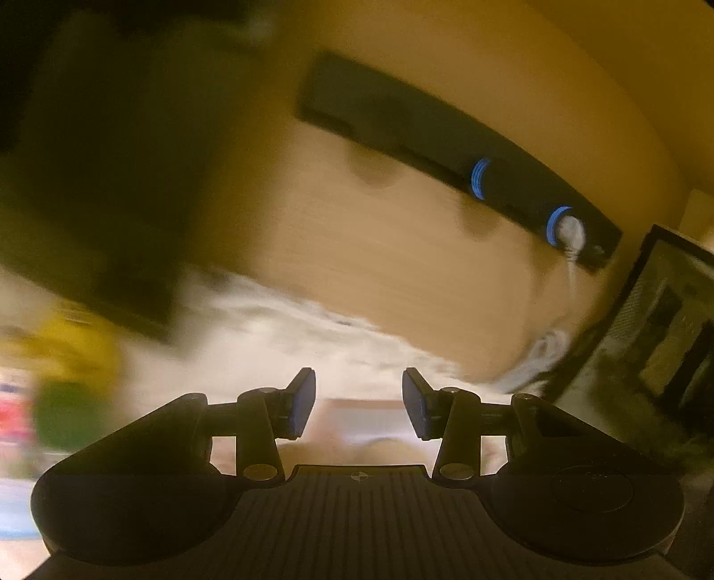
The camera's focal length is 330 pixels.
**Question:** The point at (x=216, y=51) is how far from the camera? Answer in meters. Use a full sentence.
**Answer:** The range from the camera to the point at (x=216, y=51) is 0.234 m.

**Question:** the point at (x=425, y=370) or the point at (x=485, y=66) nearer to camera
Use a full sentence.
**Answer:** Comparing how far the point at (x=425, y=370) and the point at (x=485, y=66) are from the camera, the nearer is the point at (x=485, y=66).

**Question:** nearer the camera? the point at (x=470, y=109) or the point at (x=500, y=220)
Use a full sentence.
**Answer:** Between the point at (x=470, y=109) and the point at (x=500, y=220), the one more in the foreground is the point at (x=470, y=109).

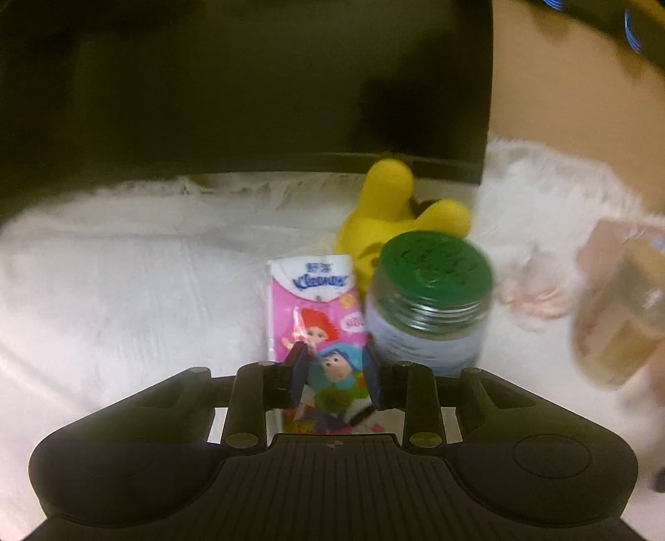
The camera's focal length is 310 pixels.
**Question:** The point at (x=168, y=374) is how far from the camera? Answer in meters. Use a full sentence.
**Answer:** The range from the camera to the point at (x=168, y=374) is 0.172 m.

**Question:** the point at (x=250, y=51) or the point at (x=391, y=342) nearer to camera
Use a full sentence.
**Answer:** Comparing how far the point at (x=250, y=51) and the point at (x=391, y=342) are from the camera, the nearer is the point at (x=391, y=342).

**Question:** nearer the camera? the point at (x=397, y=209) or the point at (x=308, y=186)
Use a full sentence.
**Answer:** Between the point at (x=397, y=209) and the point at (x=308, y=186), the one more in the foreground is the point at (x=397, y=209).

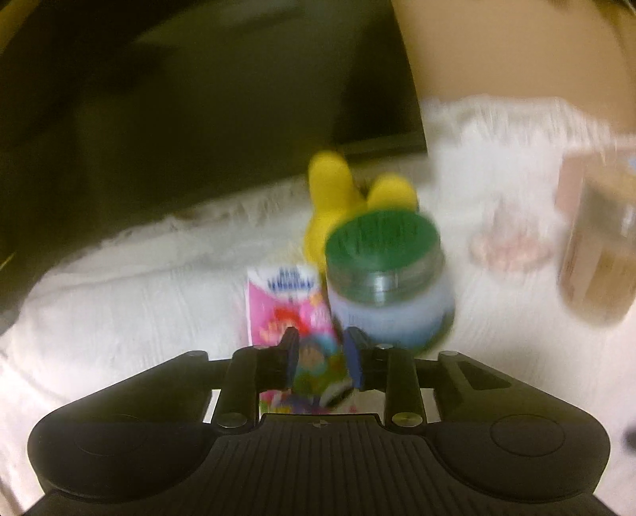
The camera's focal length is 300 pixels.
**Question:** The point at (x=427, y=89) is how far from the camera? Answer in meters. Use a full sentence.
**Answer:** The range from the camera to the point at (x=427, y=89) is 0.308 m.

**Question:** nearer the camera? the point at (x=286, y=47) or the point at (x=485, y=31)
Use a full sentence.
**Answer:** Between the point at (x=286, y=47) and the point at (x=485, y=31), the one more in the foreground is the point at (x=286, y=47).

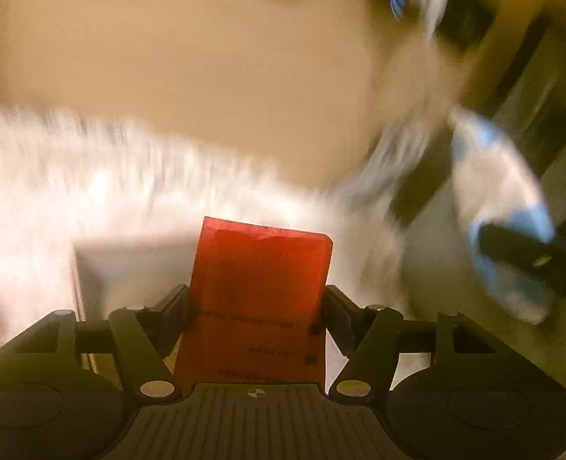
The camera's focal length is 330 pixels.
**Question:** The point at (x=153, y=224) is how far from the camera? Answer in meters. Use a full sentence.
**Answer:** The range from the camera to the point at (x=153, y=224) is 0.288 m.

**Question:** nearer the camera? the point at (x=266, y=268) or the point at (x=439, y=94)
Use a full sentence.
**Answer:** Between the point at (x=266, y=268) and the point at (x=439, y=94), the one more in the foreground is the point at (x=266, y=268).

